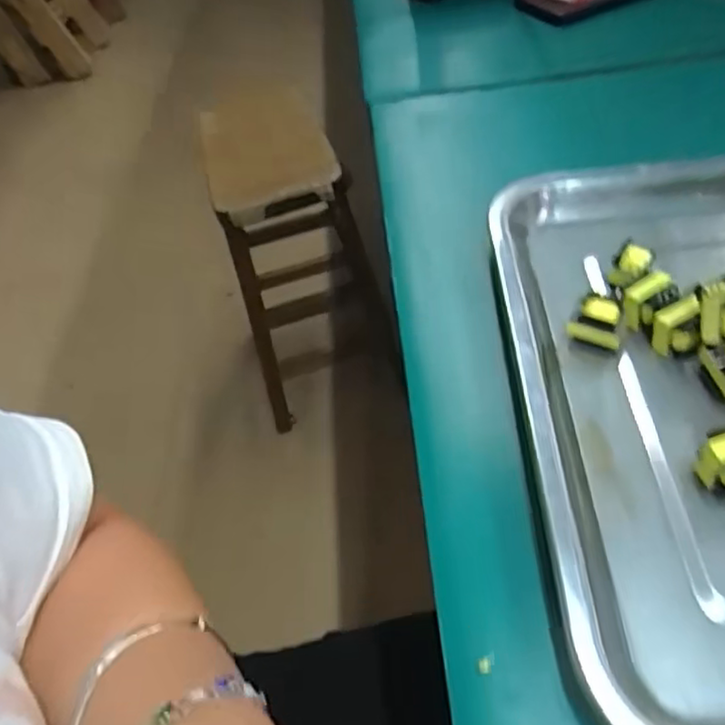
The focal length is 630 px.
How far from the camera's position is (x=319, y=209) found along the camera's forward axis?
51.37 inches

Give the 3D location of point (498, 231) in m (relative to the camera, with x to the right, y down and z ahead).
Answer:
(0.071, -0.069, 0.319)

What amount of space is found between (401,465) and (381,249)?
18.54 inches

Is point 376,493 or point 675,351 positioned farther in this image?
point 376,493

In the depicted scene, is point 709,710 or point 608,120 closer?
point 709,710

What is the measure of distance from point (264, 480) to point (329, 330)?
1.238 feet

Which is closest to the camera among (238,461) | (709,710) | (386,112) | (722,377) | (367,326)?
(709,710)

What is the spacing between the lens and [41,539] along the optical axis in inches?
10.61

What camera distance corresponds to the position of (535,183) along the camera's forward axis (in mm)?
347

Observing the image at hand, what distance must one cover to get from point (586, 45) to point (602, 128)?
0.238 ft

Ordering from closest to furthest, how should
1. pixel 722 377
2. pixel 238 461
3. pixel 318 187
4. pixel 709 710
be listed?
1. pixel 709 710
2. pixel 722 377
3. pixel 318 187
4. pixel 238 461

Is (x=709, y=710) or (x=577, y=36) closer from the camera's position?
(x=709, y=710)

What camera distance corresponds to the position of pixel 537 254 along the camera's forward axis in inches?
13.63

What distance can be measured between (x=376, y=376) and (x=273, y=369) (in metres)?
0.21

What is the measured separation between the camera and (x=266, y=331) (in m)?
1.16

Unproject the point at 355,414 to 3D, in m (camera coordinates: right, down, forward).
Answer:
(-0.010, 0.103, 1.312)

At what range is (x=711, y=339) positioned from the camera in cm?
25.9

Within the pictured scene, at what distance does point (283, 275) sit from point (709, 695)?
4.487 ft

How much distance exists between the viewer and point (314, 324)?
3.904ft

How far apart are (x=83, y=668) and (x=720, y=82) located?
0.55 meters

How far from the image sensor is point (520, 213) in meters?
0.34

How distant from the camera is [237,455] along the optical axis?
138.0 cm

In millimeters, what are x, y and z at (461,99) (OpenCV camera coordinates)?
(75, -198, 456)
